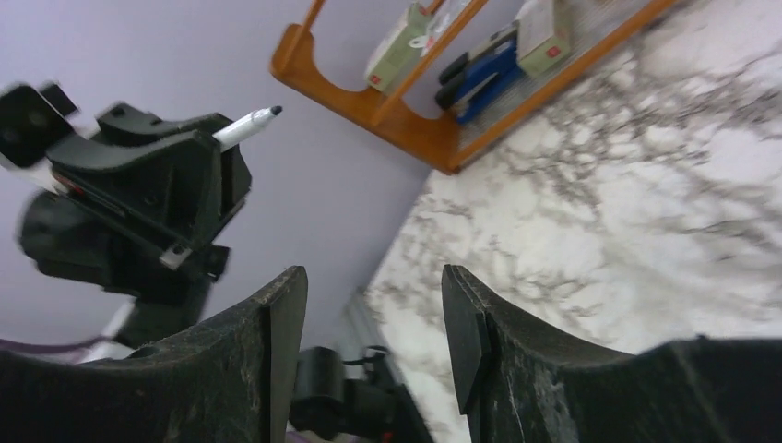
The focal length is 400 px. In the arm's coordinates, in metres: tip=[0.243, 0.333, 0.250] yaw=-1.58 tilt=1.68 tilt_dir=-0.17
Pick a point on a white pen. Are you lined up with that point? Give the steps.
White pen: at (254, 122)
Going straight down, the gripper lands at: (710, 427)
Error right in the picture ≈ -0.009 m
Error up in the picture ≈ 0.069 m
Picture right, in the arm's axes = (cos(yaw), sin(yaw)) = (cos(-1.58), sin(-1.58)) = (-0.009, -1.000)
Picture up, in the arm's axes = (-sin(yaw), cos(yaw)) = (1.000, -0.009)
Move = error right × picture right + error up × picture up = -0.009 × (-0.009, -1.000) + 0.069 × (1.000, -0.009) = (0.069, 0.008) m
Goal = tip + move = (0.243, 0.333) + (0.069, 0.008) = (0.312, 0.341) m
Length of the move = √(0.069² + 0.008²) = 0.069 m
Lined up (within 0.02 m)? 0.069 ≥ 0.02, so no
